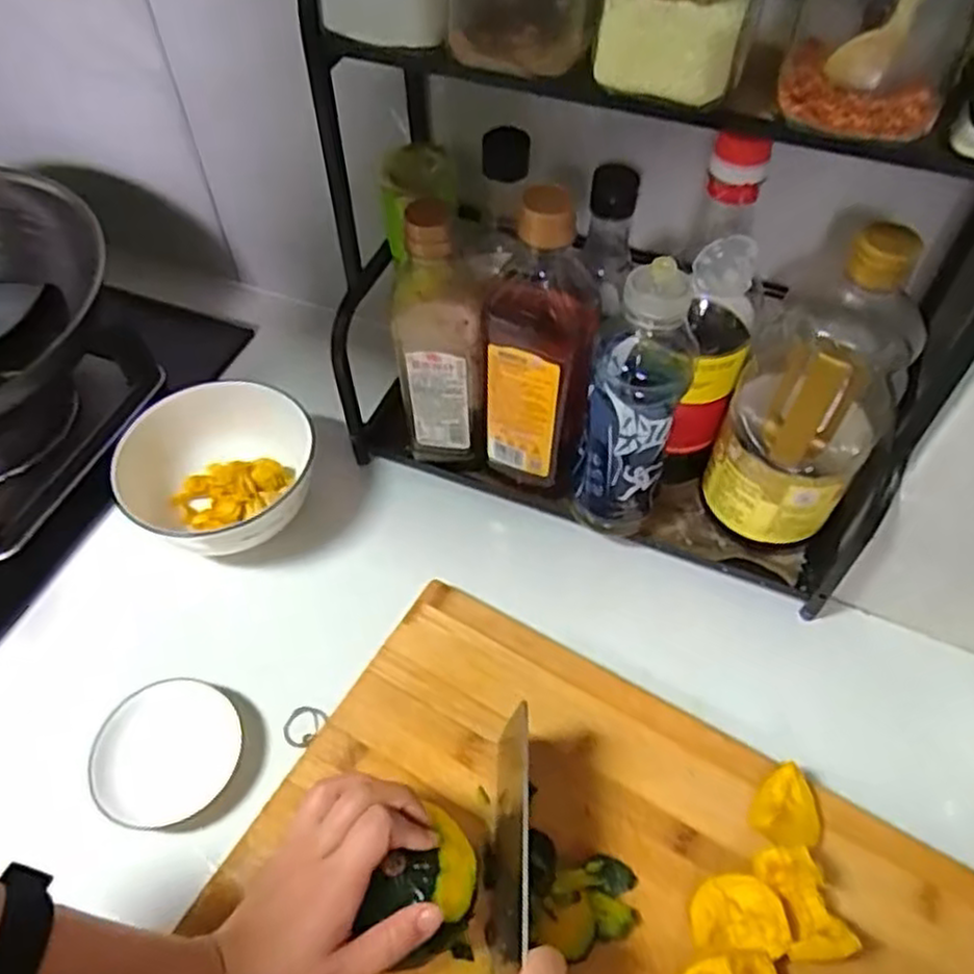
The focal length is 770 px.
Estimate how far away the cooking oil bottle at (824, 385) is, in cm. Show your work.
Edges: (883, 222), (763, 546)
Real span ≈ 22.8 cm
Span in the image = √((883 − 763)² + (546 − 222)²) = 346 px
Depth = focal length × real span / span in the image = 770 × 22.8 / 346 = 50.7 cm
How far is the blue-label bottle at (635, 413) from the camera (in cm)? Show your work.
Edges: (676, 263), (591, 527)
Real span ≈ 19.2 cm
Span in the image = √((676 − 591)² + (527 − 263)²) = 277 px
Depth = focal length × real span / span in the image = 770 × 19.2 / 277 = 53.4 cm
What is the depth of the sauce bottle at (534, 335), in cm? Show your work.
Edges: (564, 188), (513, 480)
Real span ≈ 21.3 cm
Span in the image = √((564 − 513)² + (480 − 188)²) = 296 px
Depth = focal length × real span / span in the image = 770 × 21.3 / 296 = 55.4 cm
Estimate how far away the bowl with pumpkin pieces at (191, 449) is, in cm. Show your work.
Edges: (111, 467), (312, 467)
Real span ≈ 16.2 cm
Span in the image = 312 − 111 = 201 px
Depth = focal length × real span / span in the image = 770 × 16.2 / 201 = 62.1 cm
